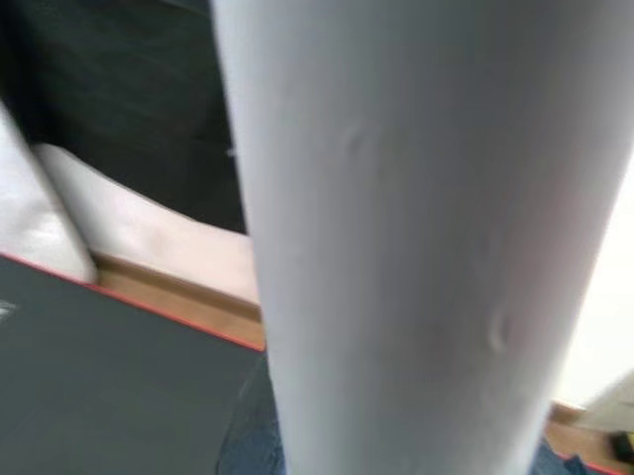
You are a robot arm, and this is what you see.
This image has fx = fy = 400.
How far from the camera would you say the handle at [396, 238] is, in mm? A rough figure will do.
About 37mm.

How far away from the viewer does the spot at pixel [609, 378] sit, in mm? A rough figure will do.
It's about 791mm away.

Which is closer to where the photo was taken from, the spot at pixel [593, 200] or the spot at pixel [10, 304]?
Closer: the spot at pixel [593, 200]

